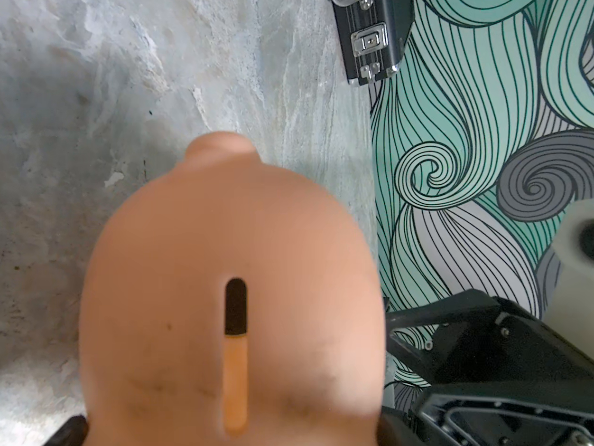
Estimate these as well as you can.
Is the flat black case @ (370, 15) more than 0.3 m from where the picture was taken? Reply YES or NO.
YES.
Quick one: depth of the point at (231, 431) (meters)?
0.072 m.
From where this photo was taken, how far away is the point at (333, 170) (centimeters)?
42.6 cm.
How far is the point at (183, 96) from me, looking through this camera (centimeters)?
18.3 cm.
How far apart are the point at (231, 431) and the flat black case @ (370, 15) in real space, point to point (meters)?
0.461 m.
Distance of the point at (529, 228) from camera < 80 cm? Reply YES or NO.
YES.
